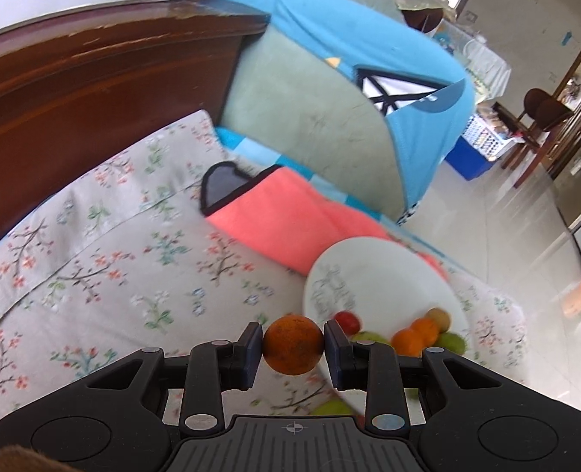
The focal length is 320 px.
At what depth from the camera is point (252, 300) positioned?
26.7cm

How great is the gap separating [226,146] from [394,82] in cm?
23.2

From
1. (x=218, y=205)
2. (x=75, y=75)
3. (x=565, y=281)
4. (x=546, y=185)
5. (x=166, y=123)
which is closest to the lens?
(x=75, y=75)

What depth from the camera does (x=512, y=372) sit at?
0.315 metres

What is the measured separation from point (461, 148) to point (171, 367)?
1827 millimetres

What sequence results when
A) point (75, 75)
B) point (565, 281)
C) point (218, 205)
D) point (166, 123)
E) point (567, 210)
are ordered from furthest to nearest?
point (567, 210) → point (565, 281) → point (166, 123) → point (218, 205) → point (75, 75)

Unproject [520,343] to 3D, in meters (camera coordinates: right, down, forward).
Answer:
(0.333, 0.151, 0.353)

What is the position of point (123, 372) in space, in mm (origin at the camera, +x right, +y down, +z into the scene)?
(-50, 40, 80)

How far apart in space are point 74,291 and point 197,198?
166 mm

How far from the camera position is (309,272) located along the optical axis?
0.281 meters

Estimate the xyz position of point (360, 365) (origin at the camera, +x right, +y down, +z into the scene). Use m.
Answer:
(0.023, 0.042, 0.097)

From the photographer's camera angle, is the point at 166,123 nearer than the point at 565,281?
Yes

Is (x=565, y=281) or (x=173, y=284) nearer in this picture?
(x=173, y=284)

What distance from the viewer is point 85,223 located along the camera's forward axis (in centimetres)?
24.6

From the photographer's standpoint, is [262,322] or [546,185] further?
[546,185]

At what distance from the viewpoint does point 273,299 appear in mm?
276

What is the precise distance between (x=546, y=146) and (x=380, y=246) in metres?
2.334

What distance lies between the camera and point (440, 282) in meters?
0.342

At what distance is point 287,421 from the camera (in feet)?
0.194

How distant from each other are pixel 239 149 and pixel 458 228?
1.086 meters

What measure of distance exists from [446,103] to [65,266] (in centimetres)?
43.3

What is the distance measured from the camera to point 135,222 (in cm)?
28.2

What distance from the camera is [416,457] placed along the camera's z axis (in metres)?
0.047
